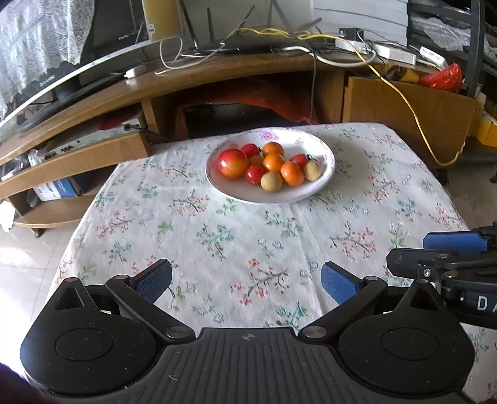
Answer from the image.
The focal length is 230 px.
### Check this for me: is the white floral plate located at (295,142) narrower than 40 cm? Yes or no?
yes

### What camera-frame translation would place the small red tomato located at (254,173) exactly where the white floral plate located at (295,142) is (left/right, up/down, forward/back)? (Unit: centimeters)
7.0 cm to the right, then 6.2 cm up, then 5.9 cm forward

